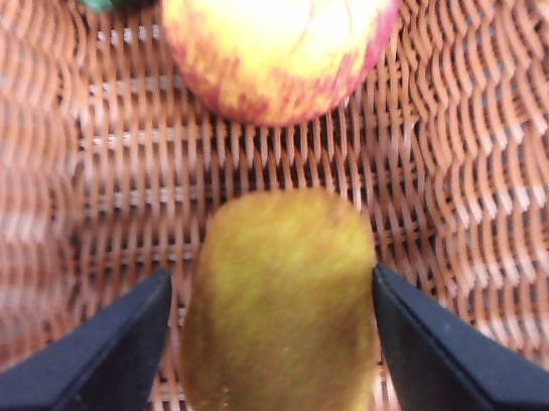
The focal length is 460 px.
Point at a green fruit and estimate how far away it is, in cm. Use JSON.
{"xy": [278, 334], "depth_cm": 11.1}
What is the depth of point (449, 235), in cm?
16.9
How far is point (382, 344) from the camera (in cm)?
11.3
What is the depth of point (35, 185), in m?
0.148
